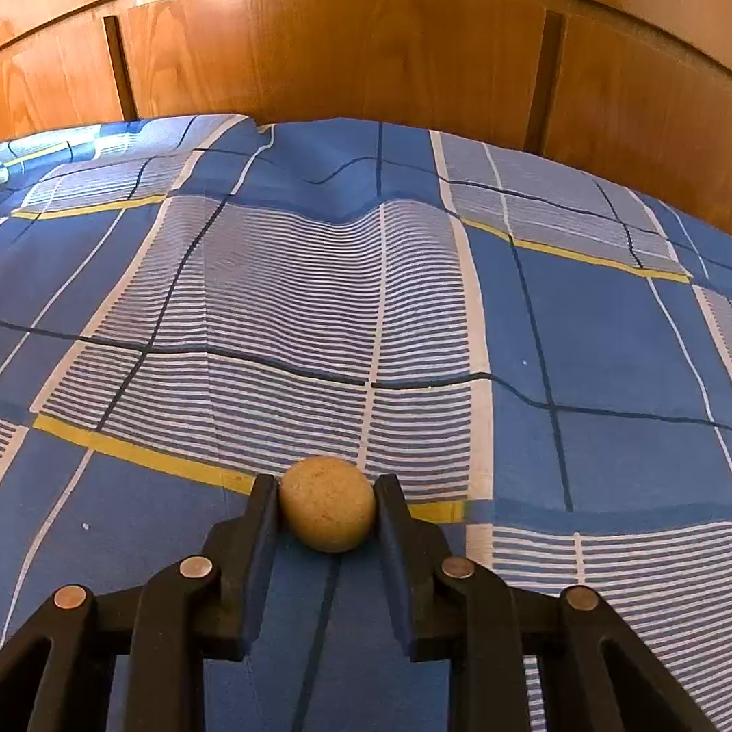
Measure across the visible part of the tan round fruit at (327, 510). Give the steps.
Actual size ≈ 2.7 cm
Opposite edges: (327, 457), (327, 553)
Apparent size = 553 − 457 = 96 px
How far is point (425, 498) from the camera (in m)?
0.12
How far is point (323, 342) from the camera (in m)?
0.17
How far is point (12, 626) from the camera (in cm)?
8.7
